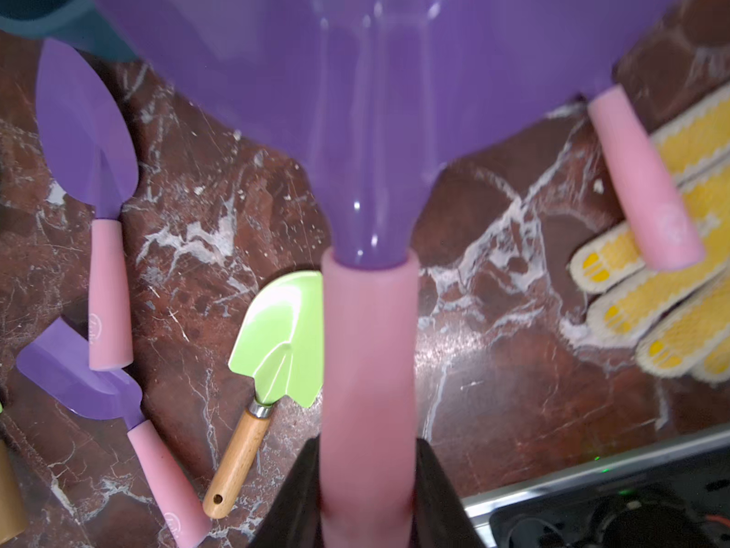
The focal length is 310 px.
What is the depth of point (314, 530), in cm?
7.0
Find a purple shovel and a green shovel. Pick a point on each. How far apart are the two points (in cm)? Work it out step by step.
Purple shovel: at (103, 395), depth ~ 26.0 cm
Green shovel: at (277, 353), depth ~ 24.3 cm
Offset in the image plane ~ 15.6 cm
Depth offset = 26.0 - 24.3 = 1.7 cm
Total distance = sqrt(offset in the image plane**2 + depth offset**2) = sqrt(15.6**2 + 1.7**2) = 15.7 cm
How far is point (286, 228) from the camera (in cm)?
22.8
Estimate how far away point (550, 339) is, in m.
0.22
